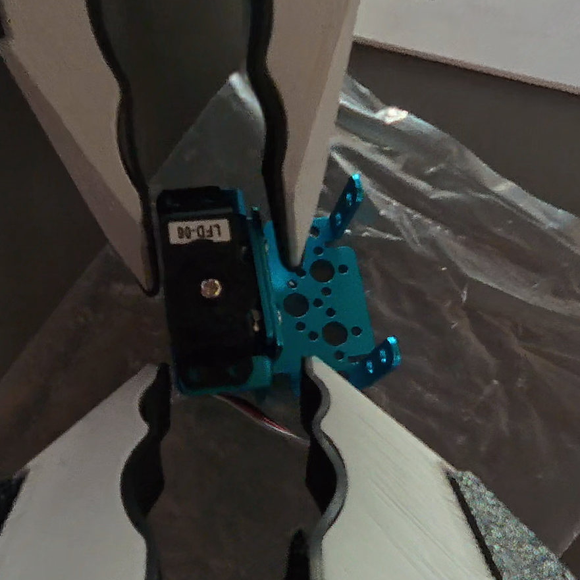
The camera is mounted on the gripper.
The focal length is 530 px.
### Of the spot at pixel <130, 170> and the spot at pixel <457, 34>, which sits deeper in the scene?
the spot at pixel <457, 34>

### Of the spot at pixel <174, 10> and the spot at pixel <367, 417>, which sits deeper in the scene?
the spot at pixel <174, 10>

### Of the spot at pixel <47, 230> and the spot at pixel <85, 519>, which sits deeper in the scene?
the spot at pixel <47, 230>

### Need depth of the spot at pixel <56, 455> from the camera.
90 mm

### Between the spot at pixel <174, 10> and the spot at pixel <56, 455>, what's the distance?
176 mm

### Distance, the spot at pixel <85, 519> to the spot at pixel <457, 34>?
191 mm

